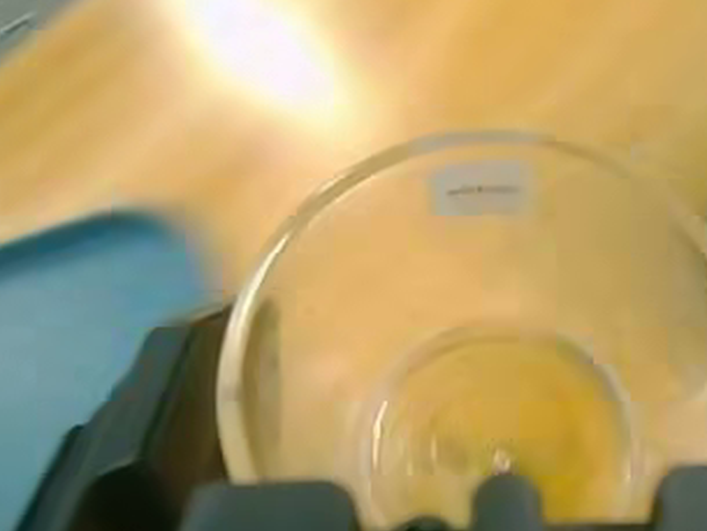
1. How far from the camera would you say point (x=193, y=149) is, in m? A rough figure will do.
0.34 m.
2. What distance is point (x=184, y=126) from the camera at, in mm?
347 mm.
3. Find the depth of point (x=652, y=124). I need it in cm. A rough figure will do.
28 cm.
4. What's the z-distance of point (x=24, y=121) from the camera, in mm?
372 mm.
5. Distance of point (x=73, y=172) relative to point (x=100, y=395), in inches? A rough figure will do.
4 in.
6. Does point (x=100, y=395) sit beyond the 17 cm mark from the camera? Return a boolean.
True
